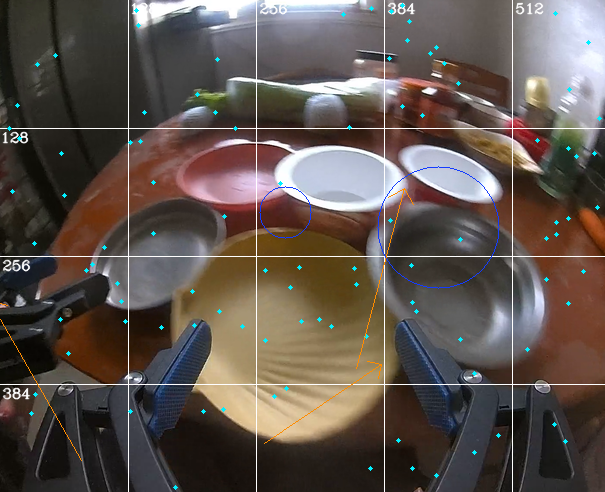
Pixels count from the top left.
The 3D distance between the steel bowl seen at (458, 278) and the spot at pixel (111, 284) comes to 31.7cm.
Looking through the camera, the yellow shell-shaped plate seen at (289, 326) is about 18.0cm away.
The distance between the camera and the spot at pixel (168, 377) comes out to 7.1cm.
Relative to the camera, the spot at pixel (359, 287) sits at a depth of 18.6cm.
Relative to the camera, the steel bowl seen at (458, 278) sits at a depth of 20.4cm.
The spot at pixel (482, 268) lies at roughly 19.8cm from the camera.
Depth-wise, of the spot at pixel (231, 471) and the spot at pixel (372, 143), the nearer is the spot at pixel (231, 471).
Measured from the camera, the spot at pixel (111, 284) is 20.5cm away.
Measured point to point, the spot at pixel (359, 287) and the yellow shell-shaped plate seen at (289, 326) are 5.7cm apart.
